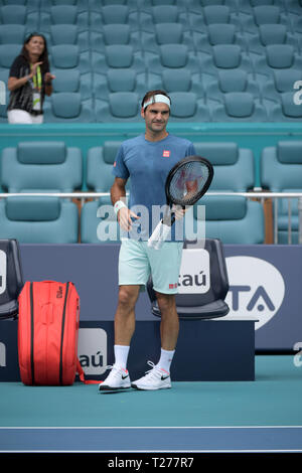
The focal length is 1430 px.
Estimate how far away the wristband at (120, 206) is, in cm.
666.4
